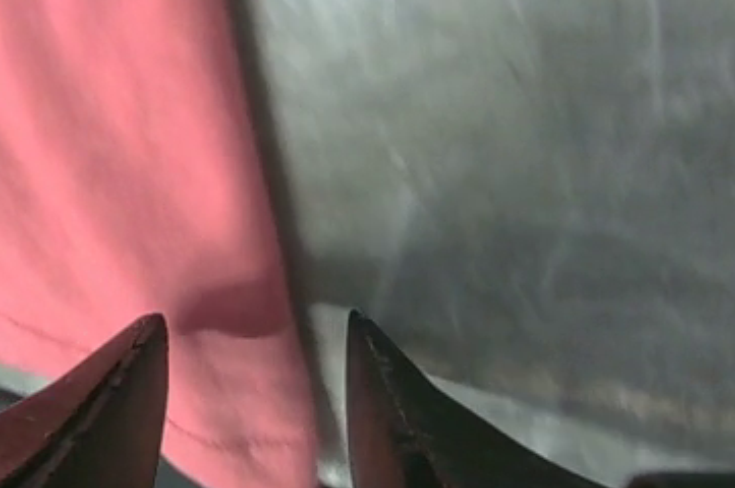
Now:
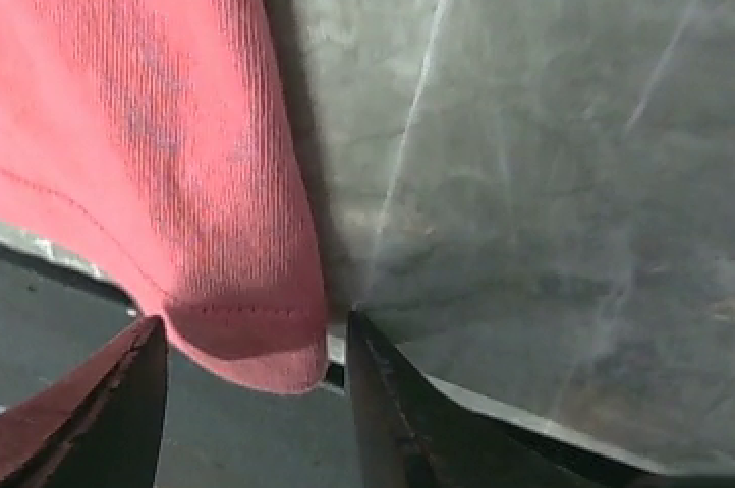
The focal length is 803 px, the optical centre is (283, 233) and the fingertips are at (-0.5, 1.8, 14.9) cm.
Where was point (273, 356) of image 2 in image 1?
[270, 479]
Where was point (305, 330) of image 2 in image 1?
[300, 455]
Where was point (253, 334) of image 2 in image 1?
[251, 458]
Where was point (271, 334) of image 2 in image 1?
[268, 459]
